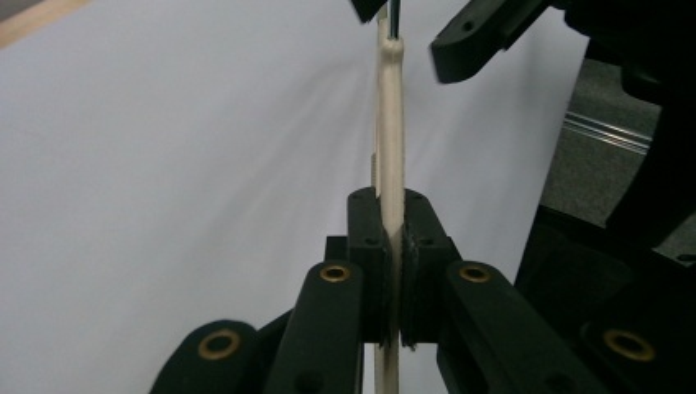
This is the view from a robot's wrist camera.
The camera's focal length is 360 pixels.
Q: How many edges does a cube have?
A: A cube has twelve edges.
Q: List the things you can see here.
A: Black gripper jaws, a thin cream object, a white surface, grey floor
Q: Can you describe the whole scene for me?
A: A black gripper holds a thin cream-coloured object upright between its jaws, above a plain white surface. Another black gripper or arm part reaches in from the top right. A dark grey floor shows beyond the edge of the white surface.
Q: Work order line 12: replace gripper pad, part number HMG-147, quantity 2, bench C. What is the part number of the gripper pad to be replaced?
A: The part number is HMG-147.
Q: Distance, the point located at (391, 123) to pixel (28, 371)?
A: 9.1 inches
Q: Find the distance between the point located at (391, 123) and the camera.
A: 3.6 inches
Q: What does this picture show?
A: It shows a black robot gripper clasping a long, thin, pale object over a white surface.
